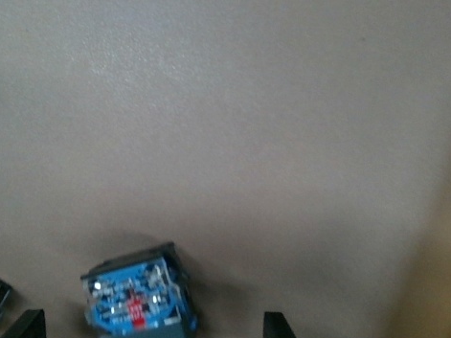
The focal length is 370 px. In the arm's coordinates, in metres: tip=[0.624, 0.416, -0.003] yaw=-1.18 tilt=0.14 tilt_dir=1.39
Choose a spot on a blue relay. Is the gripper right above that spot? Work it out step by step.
Blue relay: pixel (140, 313)
Going straight down, the gripper lands at: (158, 320)
Gap right in the picture ≈ -0.001 m
Gap up in the picture ≈ 0.014 m
Picture right, in the arm's axes = (cos(yaw), sin(yaw)) = (cos(-1.18), sin(-1.18)) = (0.381, -0.925)
Picture up, in the arm's axes = (-sin(yaw), cos(yaw)) = (0.925, 0.381)
Move = gap right * picture right + gap up * picture up = -0.001 * (0.381, -0.925) + 0.014 * (0.925, 0.381) = (0.013, 0.006) m
Goal = tip + move = (0.624, 0.416) + (0.013, 0.006) = (0.637, 0.422) m
Length of the move = sqrt(0.013^2 + 0.006^2) = 0.014 m
Lined up (within 0.02 m)? 0.014 < 0.02, so yes
